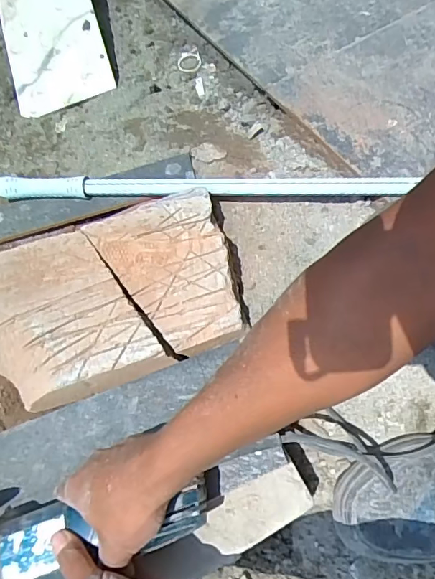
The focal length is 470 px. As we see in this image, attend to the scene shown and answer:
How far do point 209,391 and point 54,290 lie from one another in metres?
0.316

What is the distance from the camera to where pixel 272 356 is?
1.002 ft

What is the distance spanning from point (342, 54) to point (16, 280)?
1.968ft

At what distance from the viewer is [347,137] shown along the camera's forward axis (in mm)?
650

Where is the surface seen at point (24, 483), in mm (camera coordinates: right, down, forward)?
(-192, 191, 474)

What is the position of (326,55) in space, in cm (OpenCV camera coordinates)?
(17.6, -37.6, 73.2)

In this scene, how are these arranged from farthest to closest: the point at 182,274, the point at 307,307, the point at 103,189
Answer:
1. the point at 103,189
2. the point at 182,274
3. the point at 307,307

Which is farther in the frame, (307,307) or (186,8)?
(186,8)

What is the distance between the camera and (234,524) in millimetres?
445

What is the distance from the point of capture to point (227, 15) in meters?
0.801

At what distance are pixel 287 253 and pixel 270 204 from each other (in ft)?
0.253

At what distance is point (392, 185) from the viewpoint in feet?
1.908

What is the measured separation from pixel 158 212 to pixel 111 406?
0.247 metres

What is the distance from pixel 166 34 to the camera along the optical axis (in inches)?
34.18

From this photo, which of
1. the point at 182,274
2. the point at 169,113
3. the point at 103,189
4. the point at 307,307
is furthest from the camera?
the point at 169,113

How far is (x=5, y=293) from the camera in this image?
22.70 inches

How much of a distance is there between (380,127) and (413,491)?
1.534ft

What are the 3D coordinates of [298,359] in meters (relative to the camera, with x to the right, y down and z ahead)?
(0.051, 0.044, 0.296)

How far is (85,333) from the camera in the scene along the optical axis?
0.541 meters

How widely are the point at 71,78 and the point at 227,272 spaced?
0.478 m

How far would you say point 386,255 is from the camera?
0.868 ft

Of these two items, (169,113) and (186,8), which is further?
(186,8)

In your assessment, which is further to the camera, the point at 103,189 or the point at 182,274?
the point at 103,189
